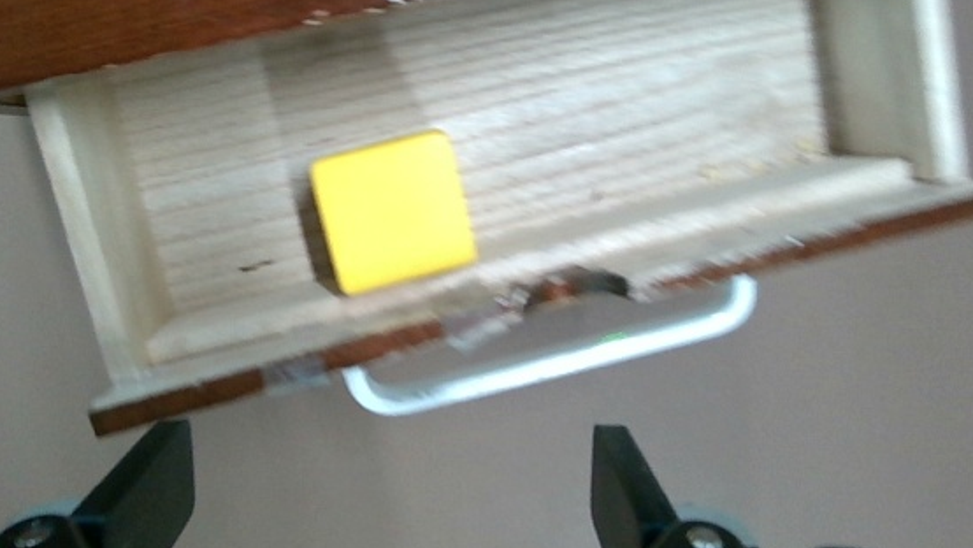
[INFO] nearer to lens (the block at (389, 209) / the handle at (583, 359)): the block
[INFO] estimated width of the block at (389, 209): 2.0 inches
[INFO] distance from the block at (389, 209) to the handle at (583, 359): 4.1 inches
